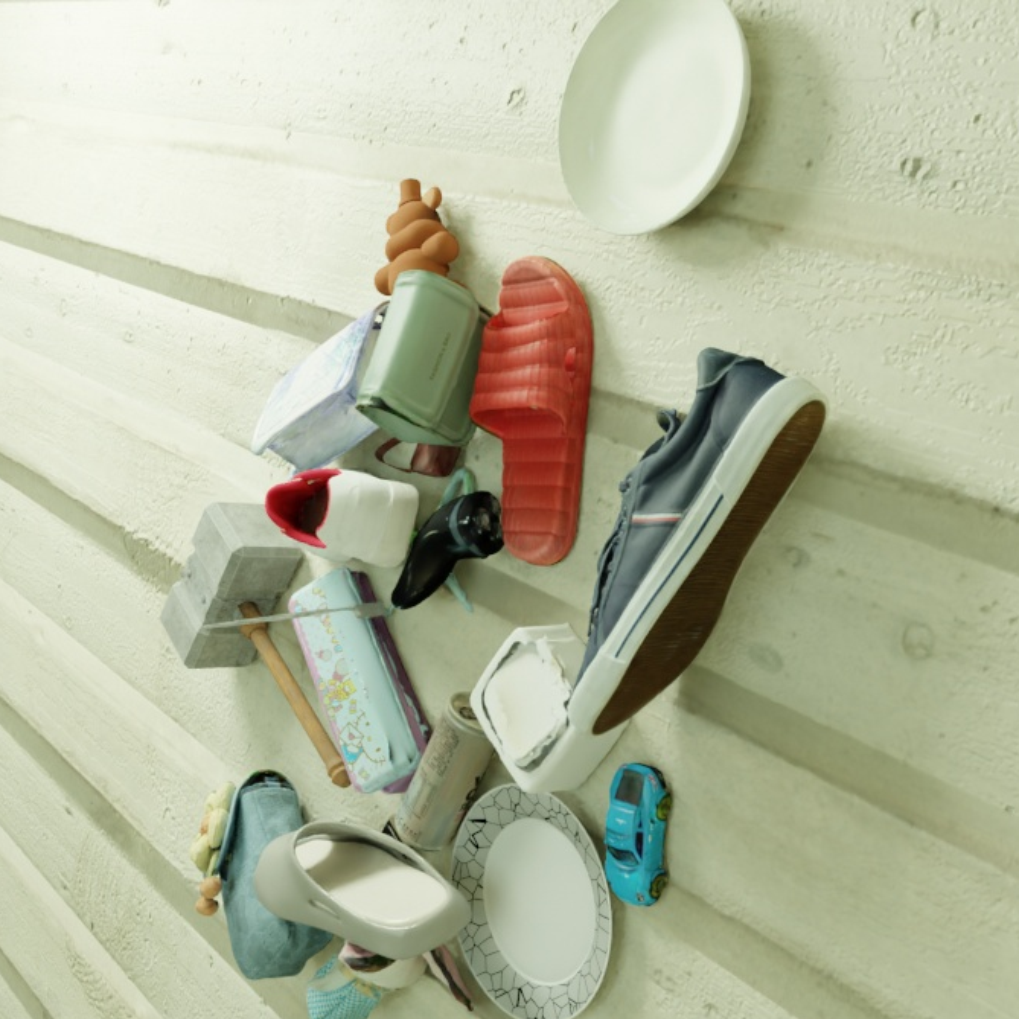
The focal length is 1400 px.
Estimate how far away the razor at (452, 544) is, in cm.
117.5
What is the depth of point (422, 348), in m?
1.108
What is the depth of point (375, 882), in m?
1.147
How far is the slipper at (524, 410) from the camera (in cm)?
110.5
